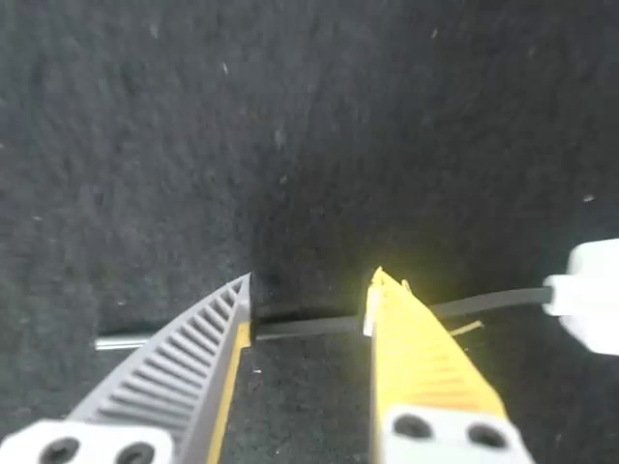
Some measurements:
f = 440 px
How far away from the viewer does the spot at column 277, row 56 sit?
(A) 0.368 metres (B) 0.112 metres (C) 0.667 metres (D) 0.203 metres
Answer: B
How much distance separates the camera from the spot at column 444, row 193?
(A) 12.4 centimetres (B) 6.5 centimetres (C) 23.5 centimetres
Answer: A
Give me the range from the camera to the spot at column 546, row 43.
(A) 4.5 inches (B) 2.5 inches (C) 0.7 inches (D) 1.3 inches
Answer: A
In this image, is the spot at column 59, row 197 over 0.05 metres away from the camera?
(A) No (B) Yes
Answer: B
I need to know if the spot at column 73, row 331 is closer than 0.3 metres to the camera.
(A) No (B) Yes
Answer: B
